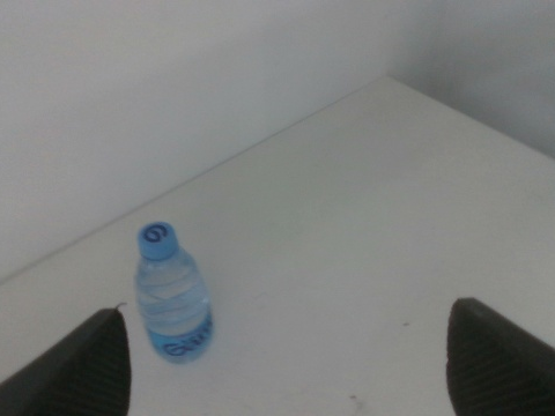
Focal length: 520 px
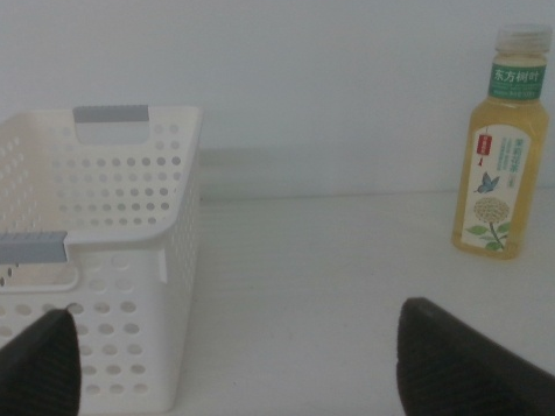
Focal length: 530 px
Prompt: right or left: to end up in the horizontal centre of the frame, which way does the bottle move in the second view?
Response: Left.

